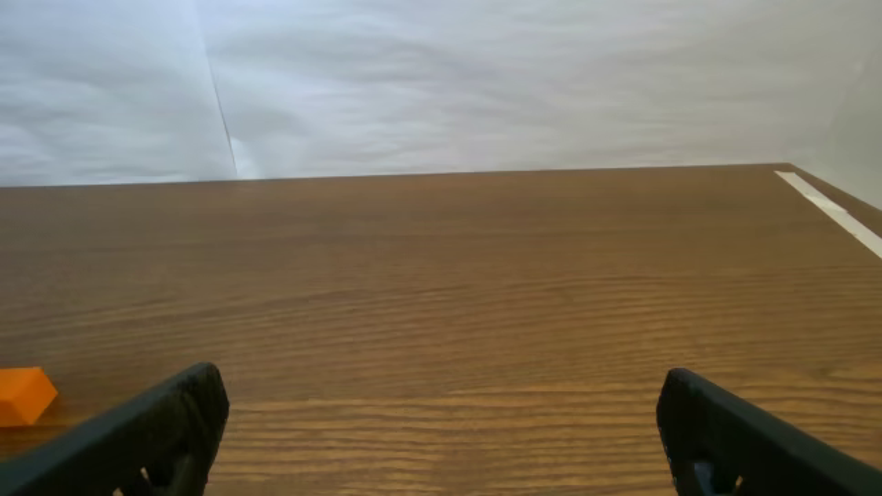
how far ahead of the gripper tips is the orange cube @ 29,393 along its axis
Around 0.105 m forward.
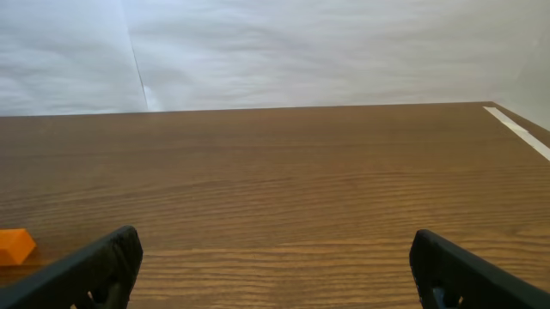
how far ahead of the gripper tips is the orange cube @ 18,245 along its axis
Around 0.105 m forward.
